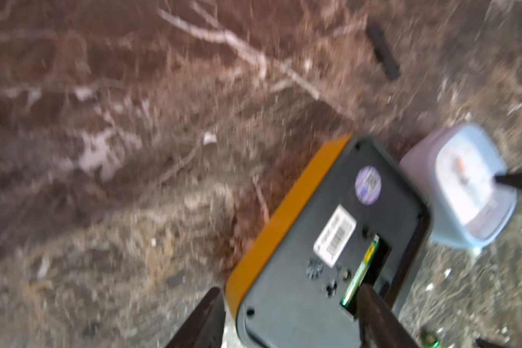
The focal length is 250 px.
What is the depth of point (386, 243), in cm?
18.1
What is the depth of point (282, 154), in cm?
19.6
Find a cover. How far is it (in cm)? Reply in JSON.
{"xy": [383, 51], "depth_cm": 24.7}
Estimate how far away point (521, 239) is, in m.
0.31
